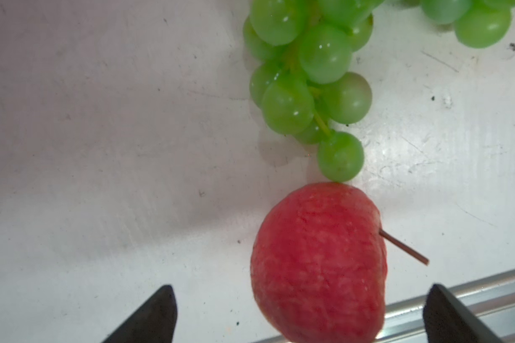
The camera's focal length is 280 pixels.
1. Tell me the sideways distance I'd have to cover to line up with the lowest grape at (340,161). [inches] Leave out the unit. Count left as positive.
-0.7
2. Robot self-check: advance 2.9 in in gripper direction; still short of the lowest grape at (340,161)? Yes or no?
No
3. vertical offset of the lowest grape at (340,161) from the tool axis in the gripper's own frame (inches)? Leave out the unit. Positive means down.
-1.3
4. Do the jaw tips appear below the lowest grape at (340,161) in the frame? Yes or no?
Yes
